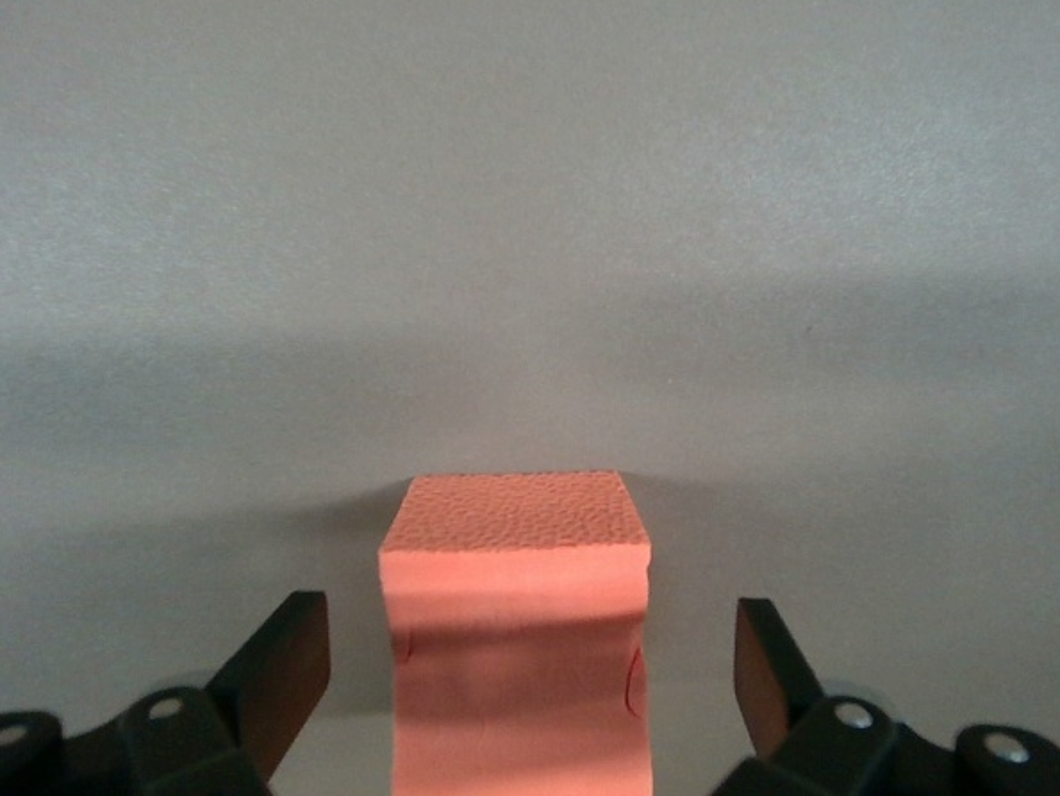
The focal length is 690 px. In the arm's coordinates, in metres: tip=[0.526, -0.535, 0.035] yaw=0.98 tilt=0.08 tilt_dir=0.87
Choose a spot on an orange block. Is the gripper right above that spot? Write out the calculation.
Orange block: pixel (518, 654)
Going straight down, the gripper lands at: (533, 636)
Gap right in the image ≈ -0.004 m
Gap up in the image ≈ 0.007 m (as if seen from straight overhead; perspective puts the point's pixel below the landing spot)
Image right, in the arm's axes = (cos(yaw), sin(yaw)) = (cos(0.98), sin(0.98)) = (0.557, 0.830)
Image up, in the arm's axes = (-sin(yaw), cos(yaw)) = (-0.830, 0.557)
Move = gap right × image right + gap up × image up = -0.004 × (0.557, 0.830) + 0.007 × (-0.830, 0.557) = (-0.008, 0.001) m
Goal = tip + move = (0.526, -0.535) + (-0.008, 0.001) = (0.518, -0.534) m
Distance to move = √((-0.008)² + 0.001²) = 0.008 m
Lined up (within 0.02 m)? 0.008 < 0.02, so yes
